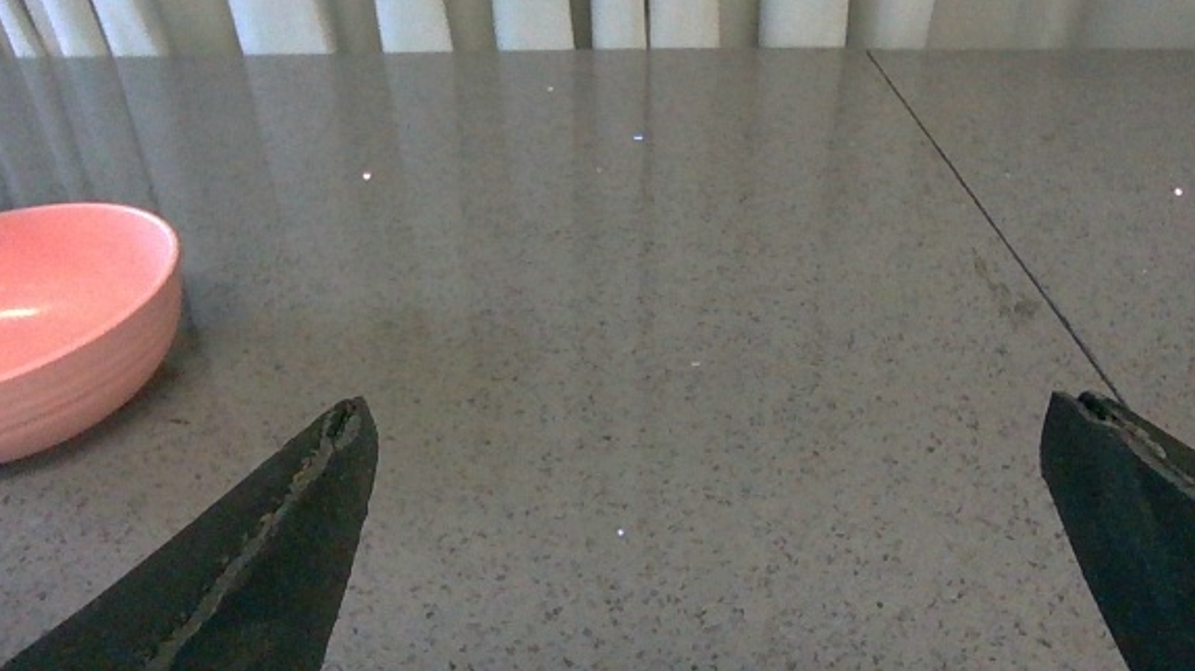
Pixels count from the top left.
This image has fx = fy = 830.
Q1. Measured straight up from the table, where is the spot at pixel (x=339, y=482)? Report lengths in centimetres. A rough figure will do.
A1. Its height is 16 cm.

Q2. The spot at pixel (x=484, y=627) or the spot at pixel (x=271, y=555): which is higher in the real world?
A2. It's the spot at pixel (x=271, y=555).

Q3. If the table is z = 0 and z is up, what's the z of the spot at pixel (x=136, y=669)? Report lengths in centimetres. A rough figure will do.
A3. It's 17 cm up.

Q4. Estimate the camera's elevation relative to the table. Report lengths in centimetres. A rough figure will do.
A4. The camera is at 23 cm.

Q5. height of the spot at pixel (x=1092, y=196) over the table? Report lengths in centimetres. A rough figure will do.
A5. Its height is 0 cm.

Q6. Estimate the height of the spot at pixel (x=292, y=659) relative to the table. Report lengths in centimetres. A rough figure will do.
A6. Its height is 15 cm.

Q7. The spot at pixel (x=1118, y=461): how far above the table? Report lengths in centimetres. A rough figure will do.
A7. It's 16 cm up.

